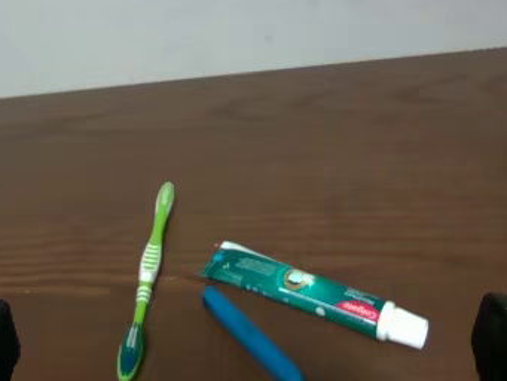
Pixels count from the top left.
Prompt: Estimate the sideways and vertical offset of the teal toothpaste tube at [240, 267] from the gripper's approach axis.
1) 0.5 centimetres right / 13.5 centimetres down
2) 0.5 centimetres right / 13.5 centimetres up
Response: 1

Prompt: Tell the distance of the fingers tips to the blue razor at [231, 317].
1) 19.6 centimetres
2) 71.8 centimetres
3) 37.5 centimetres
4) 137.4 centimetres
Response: 1

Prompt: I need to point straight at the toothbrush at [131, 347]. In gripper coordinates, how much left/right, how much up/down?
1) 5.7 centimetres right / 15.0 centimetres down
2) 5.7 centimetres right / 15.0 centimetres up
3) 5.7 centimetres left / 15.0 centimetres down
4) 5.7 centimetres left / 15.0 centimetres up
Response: 3

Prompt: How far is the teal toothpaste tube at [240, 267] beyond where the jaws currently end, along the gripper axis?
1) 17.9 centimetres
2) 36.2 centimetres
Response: 1

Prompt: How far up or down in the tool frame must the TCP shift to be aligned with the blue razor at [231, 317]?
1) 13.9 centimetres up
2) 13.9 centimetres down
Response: 2

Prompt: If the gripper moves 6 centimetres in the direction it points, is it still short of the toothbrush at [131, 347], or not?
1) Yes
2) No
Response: 1

